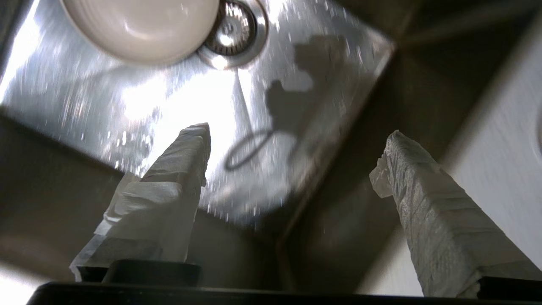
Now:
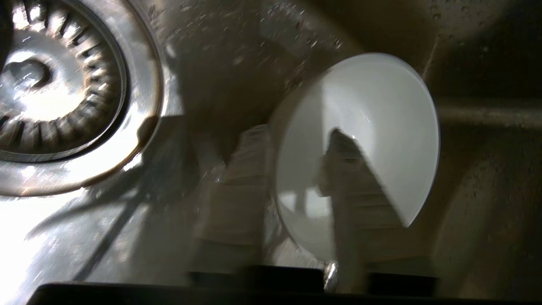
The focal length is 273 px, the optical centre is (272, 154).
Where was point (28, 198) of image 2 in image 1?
[223, 65]
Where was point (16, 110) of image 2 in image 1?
[224, 35]
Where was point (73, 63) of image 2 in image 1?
[240, 20]
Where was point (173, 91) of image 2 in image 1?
[270, 30]
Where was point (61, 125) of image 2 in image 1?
[235, 41]
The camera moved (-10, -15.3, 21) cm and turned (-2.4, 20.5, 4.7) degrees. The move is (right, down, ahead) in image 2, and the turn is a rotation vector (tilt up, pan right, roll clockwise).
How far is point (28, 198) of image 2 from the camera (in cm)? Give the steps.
Same point in image 1: (223, 65)
Lens distortion: small
Corrected for the turn = (223, 65) rotated by (2.4, -20.5, -4.7) degrees = (99, 47)
Shift in y = 47 - 198 = -151 px
Pixels from centre = 47 - 154 = -107 px
Depth = (focal length * move down - pixels from centre * move ahead) / shift = (273 * (-15.3) - (-107) * 21) / (-151) = (-4176.9 - (-2247)) / (-151) = -1929.9 / (-151) = 12.8 cm
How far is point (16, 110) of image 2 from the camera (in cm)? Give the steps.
Same point in image 1: (224, 35)
Lens distortion: small
Corrected for the turn = (224, 35) rotated by (2.4, -20.5, -4.7) degrees = (96, 11)
Shift in y = 11 - 110 = -99 px
Pixels from centre = 11 - 154 = -143 px
Depth = (focal length * move down - pixels from centre * move ahead) / shift = (273 * (-15.3) - (-143) * 21) / (-99) = (-4176.9 - (-3003)) / (-99) = -1173.9 / (-99) = 11.9 cm
